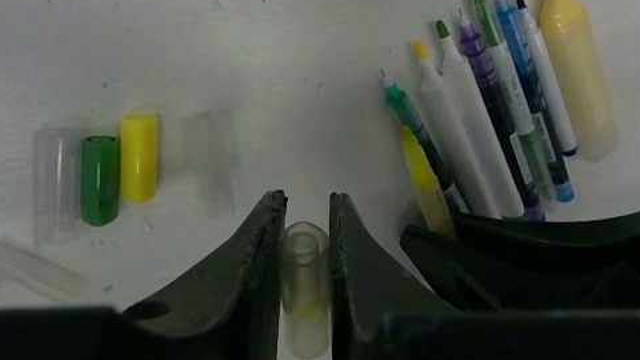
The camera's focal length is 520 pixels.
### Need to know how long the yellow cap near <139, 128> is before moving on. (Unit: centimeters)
3.2 cm.

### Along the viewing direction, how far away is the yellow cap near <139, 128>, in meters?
Somewhere near 0.183 m.

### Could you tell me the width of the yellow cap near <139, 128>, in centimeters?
I'd put it at 1.2 cm.

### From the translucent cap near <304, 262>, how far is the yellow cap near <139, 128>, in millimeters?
That's roughly 92 mm.

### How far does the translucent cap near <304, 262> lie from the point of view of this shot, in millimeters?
I'd estimate 123 mm.

